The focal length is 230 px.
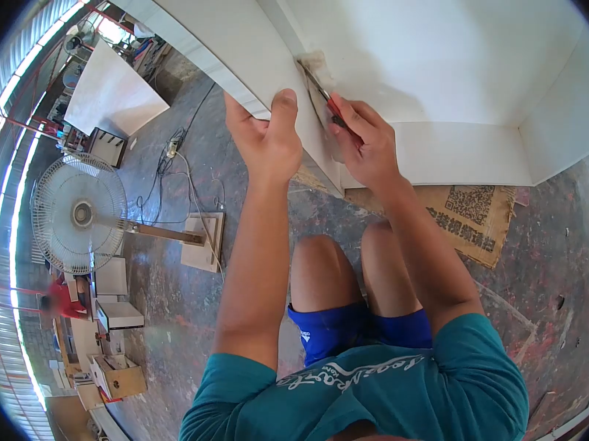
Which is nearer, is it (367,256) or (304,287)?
(367,256)

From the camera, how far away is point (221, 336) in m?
0.304

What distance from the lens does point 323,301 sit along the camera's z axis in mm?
498

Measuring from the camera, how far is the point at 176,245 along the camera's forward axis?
4.450 feet

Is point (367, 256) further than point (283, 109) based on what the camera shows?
Yes

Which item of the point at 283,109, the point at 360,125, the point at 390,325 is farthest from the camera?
the point at 390,325

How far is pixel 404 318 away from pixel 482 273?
1.428 ft

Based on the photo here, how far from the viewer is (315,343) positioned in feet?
1.665

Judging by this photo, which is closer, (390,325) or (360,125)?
(360,125)

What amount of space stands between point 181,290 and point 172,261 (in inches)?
8.51

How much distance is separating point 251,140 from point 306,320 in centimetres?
46.3

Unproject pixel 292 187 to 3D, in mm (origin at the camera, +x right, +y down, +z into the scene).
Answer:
(-10, -152, 1036)

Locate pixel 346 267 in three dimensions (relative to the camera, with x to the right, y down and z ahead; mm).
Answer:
(120, 110, 510)

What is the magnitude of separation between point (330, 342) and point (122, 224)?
848 mm

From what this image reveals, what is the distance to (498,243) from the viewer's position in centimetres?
31.3

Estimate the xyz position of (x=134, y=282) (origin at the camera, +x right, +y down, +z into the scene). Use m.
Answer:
(-1.477, 0.559, 1.651)

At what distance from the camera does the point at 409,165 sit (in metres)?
0.409

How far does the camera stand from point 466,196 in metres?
0.362

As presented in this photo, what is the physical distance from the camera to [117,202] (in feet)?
2.175

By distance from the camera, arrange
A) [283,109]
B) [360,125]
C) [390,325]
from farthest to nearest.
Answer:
[390,325]
[360,125]
[283,109]

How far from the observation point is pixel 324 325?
49.7cm

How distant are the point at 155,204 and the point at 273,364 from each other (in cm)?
171.4

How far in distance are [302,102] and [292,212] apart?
0.731 meters
